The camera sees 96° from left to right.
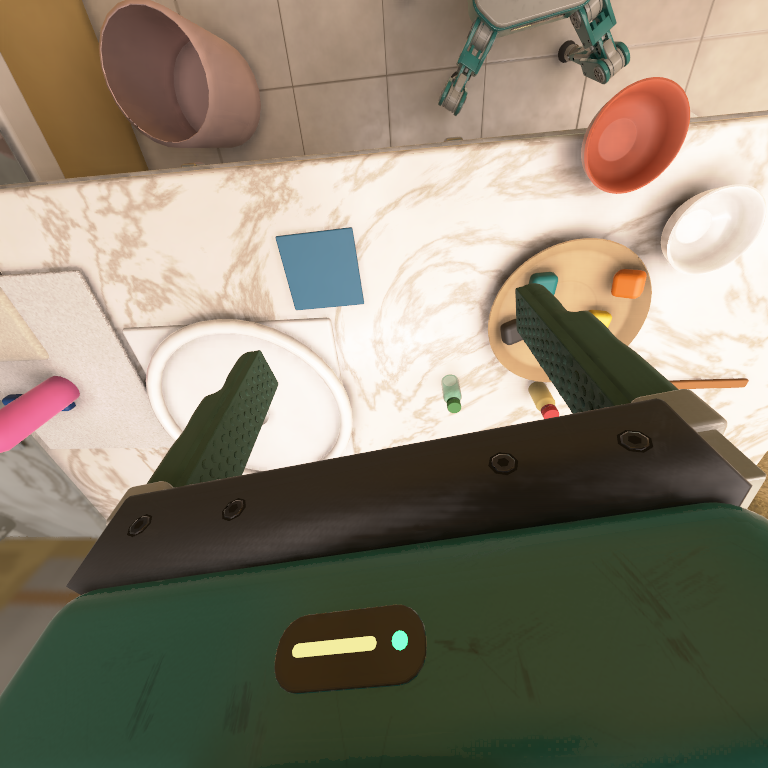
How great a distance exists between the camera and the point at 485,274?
497 millimetres

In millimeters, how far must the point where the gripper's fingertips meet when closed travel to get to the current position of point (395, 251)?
374

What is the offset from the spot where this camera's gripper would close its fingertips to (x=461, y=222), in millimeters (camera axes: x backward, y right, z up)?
(-309, 102, 196)

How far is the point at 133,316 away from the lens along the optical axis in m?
0.569

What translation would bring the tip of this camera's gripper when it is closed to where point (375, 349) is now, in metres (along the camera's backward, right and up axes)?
(-0.425, -0.015, 0.038)

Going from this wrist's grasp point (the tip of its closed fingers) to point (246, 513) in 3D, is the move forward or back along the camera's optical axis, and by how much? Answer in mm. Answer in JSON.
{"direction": "back", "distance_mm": 87}

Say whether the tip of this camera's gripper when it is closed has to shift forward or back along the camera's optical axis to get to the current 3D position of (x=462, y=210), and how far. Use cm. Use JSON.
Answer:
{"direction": "forward", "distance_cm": 30.0}

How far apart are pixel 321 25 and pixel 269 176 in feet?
3.185

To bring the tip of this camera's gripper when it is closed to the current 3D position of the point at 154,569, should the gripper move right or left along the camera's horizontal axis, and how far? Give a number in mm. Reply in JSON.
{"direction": "left", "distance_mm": 41}

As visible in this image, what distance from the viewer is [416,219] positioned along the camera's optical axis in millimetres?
461

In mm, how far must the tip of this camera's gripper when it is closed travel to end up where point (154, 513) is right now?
105

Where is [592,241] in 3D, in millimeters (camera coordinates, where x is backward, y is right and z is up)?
(-439, 265, 181)

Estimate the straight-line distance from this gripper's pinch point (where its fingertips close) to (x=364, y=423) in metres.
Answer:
0.530

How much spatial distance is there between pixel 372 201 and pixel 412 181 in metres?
0.056

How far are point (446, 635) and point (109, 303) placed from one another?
0.706 meters

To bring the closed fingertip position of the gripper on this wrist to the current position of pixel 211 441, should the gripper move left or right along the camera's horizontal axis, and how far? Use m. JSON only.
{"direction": "left", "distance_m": 0.056}

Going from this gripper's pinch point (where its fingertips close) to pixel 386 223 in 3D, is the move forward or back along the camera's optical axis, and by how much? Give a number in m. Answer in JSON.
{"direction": "forward", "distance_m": 0.315}

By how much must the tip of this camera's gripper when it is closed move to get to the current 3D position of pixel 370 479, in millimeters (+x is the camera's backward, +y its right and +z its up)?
(88, -4, -37)

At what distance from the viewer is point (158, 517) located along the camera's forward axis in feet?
0.227

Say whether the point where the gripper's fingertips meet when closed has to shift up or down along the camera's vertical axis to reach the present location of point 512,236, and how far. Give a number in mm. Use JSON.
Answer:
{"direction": "up", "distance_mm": 180}
